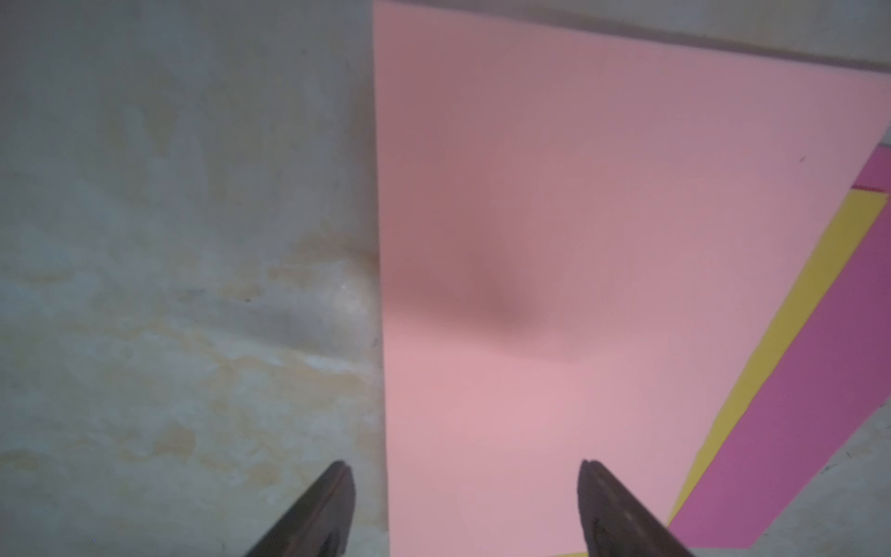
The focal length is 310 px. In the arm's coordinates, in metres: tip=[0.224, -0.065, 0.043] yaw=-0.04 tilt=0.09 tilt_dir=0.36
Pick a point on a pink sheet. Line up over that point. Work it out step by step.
Pink sheet: at (614, 186)
Where the gripper would land: (450, 397)
Error right in the image ≈ 0.050 m
Error up in the image ≈ 0.074 m
Image right, in the arm's axes = (cos(yaw), sin(yaw)) = (cos(-0.04), sin(-0.04)) = (0.999, -0.040)
Image up, in the arm's axes = (-sin(yaw), cos(yaw)) = (0.040, 0.999)
Move = error right × image right + error up × image up = 0.050 × (0.999, -0.040) + 0.074 × (0.040, 0.999) = (0.053, 0.072) m
New position = tip + move = (0.224, -0.065) + (0.053, 0.072) = (0.277, 0.007) m
Length of the move = √(0.053² + 0.072²) = 0.089 m
Lined up to begin with (within 0.02 m)? 0.089 ≥ 0.02, so no
